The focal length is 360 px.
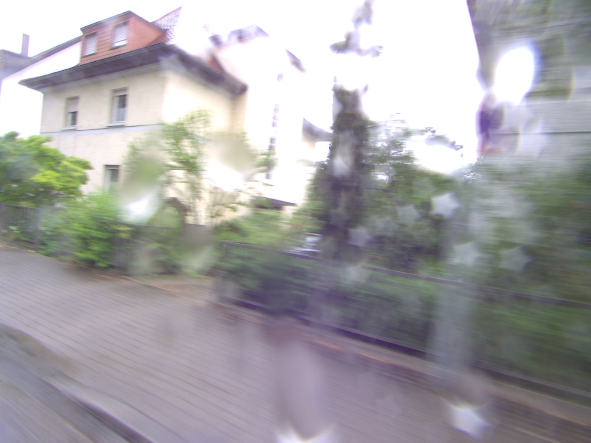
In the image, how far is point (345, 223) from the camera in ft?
18.6

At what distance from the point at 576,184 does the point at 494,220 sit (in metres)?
2.58

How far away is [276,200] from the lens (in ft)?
55.4

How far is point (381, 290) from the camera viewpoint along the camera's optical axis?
422cm

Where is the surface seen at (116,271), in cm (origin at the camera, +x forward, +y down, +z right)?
(741, 97, -358)

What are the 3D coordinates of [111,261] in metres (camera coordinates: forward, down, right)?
(7.23, 0.77, -3.58)

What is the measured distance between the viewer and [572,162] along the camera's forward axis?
641cm

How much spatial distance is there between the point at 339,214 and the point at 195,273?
4.95 m

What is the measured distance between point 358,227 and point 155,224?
15.8ft

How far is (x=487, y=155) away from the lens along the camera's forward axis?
342 cm

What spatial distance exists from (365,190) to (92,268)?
5.66 metres

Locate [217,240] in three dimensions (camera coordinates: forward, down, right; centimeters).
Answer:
(1109, 56, -234)

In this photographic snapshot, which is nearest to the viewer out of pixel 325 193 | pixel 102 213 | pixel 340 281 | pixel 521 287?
pixel 340 281

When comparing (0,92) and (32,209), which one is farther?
(0,92)

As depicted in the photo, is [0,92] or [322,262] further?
[0,92]

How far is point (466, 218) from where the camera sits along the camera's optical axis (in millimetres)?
3454

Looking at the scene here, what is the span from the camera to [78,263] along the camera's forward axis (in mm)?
7403

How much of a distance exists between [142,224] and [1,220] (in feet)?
16.9

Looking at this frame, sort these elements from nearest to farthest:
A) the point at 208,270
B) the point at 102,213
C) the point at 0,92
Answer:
the point at 102,213 → the point at 208,270 → the point at 0,92

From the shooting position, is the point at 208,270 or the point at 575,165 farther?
the point at 208,270

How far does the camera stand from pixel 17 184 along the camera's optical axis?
1042 cm

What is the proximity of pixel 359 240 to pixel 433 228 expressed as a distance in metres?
8.27

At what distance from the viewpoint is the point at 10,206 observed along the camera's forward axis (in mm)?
10309
